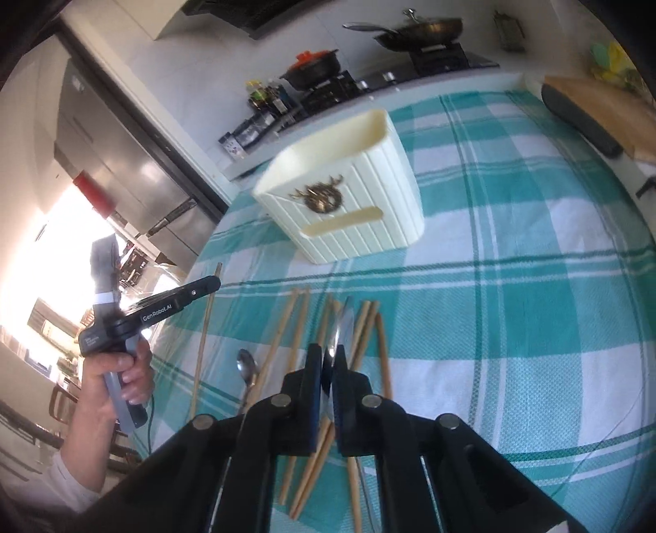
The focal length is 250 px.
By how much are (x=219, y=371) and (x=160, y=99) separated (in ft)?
3.086

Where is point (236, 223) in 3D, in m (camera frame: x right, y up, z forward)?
(-0.214, 0.148, 0.580)

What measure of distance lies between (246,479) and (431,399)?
16.9 centimetres

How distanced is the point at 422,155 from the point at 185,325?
52.9 centimetres

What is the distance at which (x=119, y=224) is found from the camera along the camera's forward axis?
2067 mm

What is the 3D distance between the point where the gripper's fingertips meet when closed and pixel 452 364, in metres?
0.118

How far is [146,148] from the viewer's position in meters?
0.706

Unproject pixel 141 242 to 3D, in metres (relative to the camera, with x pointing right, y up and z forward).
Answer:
(-1.993, 0.455, 2.193)

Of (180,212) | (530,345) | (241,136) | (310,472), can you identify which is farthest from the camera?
(180,212)

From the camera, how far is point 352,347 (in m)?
0.229

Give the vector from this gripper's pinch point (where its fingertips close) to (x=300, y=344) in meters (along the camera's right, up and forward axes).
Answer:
(-0.027, -0.029, 0.141)

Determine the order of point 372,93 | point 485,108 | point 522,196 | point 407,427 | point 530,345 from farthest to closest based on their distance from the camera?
point 372,93, point 485,108, point 522,196, point 530,345, point 407,427

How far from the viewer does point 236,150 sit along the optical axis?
0.816 metres

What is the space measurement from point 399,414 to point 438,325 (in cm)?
15.4

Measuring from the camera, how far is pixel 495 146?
0.279 metres

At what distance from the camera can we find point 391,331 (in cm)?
22.5

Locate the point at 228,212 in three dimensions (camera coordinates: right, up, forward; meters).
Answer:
(-0.275, 0.207, 0.671)

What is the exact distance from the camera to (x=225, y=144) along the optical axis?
0.790m

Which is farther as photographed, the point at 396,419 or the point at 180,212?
the point at 180,212

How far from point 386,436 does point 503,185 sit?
316 millimetres

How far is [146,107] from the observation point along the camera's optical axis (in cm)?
53.8

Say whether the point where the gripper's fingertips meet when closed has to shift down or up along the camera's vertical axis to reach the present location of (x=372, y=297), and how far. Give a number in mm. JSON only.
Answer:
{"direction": "up", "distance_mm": 23}

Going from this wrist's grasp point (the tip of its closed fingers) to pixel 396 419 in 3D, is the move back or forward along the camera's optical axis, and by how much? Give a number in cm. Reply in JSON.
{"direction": "back", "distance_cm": 6.1}

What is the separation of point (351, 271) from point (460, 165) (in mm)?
226

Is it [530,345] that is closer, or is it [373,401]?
[373,401]

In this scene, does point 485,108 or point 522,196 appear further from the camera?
point 485,108

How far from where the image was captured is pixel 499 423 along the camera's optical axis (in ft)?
0.427
